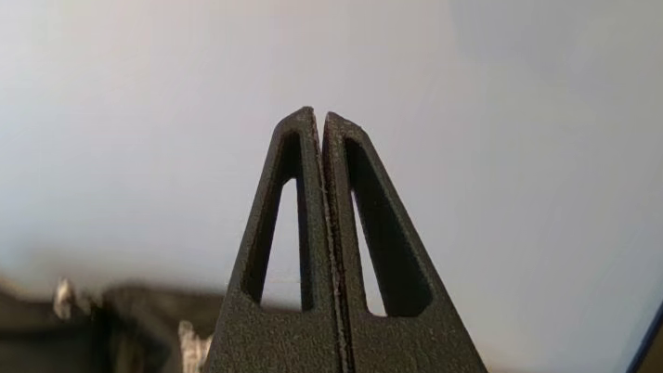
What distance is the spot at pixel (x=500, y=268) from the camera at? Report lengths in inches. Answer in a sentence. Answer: Seen from the camera, the spot at pixel (x=500, y=268) lies at a depth of 32.7 in.
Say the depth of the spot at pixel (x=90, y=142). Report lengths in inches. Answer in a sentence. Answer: The distance between the lens and the spot at pixel (x=90, y=142) is 28.7 in.
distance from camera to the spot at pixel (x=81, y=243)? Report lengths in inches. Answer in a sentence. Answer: Relative to the camera, the spot at pixel (x=81, y=243) sits at a depth of 32.7 in.
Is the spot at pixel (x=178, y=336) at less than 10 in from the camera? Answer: No
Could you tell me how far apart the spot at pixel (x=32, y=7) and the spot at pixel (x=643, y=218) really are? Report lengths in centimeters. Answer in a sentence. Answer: The 3D distance between the spot at pixel (x=32, y=7) and the spot at pixel (x=643, y=218) comes to 75.9 cm.
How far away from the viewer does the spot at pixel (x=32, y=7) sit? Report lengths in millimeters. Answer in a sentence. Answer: The distance from the camera to the spot at pixel (x=32, y=7) is 626 mm.
